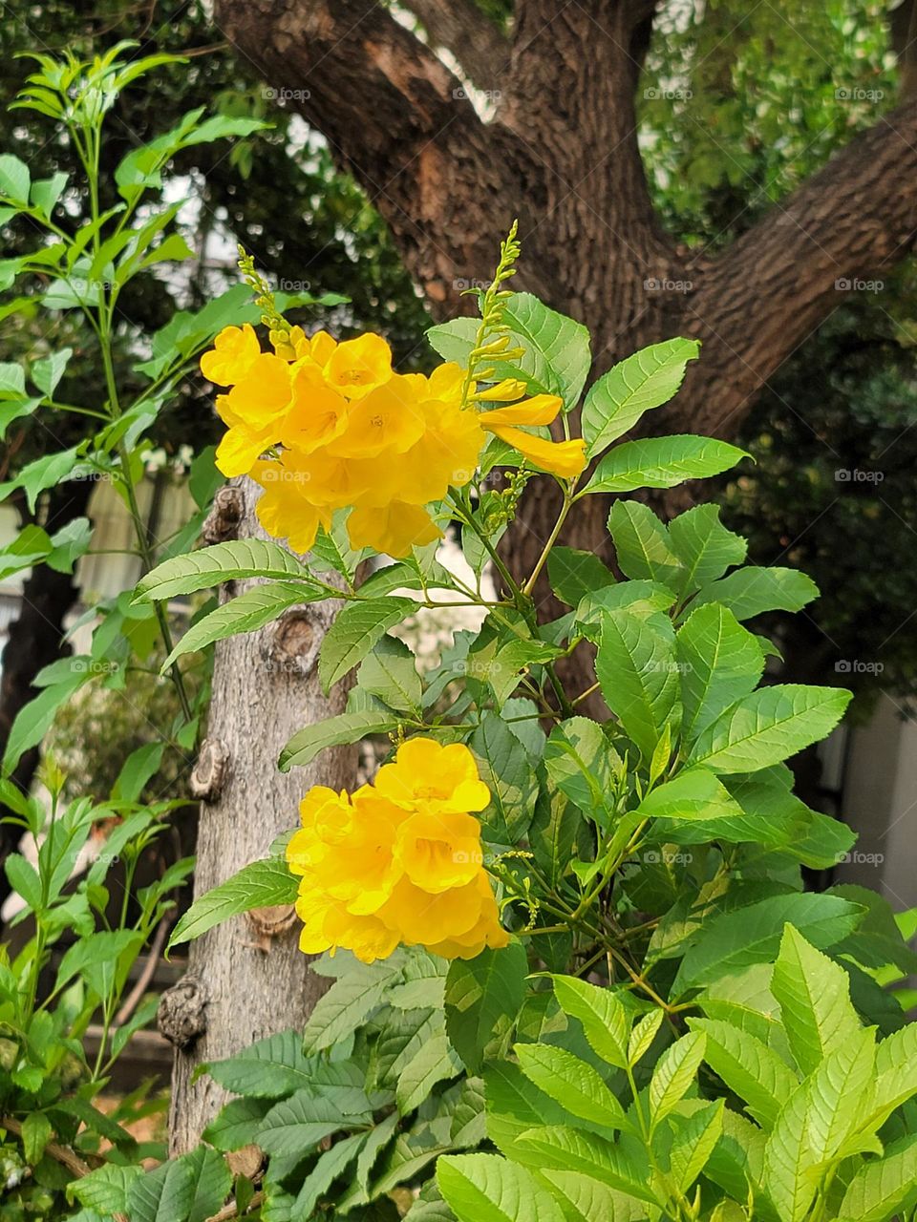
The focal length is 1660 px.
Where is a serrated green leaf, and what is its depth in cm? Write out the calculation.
Position in the image: (768, 727)
Edges: (689, 759), (850, 694)
Apparent size = √((850 - 689)² + (759 - 694)²) = 174 px
Physical size ≈ 7.8 cm
Depth = focal length × physical size / apparent size = 1660 × 7.8 / 174 = 74.4 cm
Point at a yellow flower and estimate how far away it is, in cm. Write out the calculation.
Position in the image: (396, 860)
Edges: (315, 954), (472, 755)
Apparent size = √((472 - 315)² + (954 - 755)²) = 253 px
Physical size ≈ 10.8 cm
Depth = focal length × physical size / apparent size = 1660 × 10.8 / 253 = 70.9 cm
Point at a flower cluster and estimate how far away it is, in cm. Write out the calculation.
Position in the image: (362, 434)
Edges: (219, 412), (582, 463)
Apparent size = √((582 - 219)² + (463 - 412)²) = 367 px
Physical size ≈ 15.8 cm
Depth = focal length × physical size / apparent size = 1660 × 15.8 / 367 = 71.5 cm
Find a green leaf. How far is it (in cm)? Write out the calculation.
Position in the image: (763, 934)
Edges: (675, 978), (856, 904)
Apparent size = √((856 - 675)² + (978 - 904)²) = 196 px
Physical size ≈ 8.9 cm
Depth = focal length × physical size / apparent size = 1660 × 8.9 / 196 = 75.4 cm
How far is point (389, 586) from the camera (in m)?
0.826
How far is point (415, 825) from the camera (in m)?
0.698
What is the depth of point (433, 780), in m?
0.724
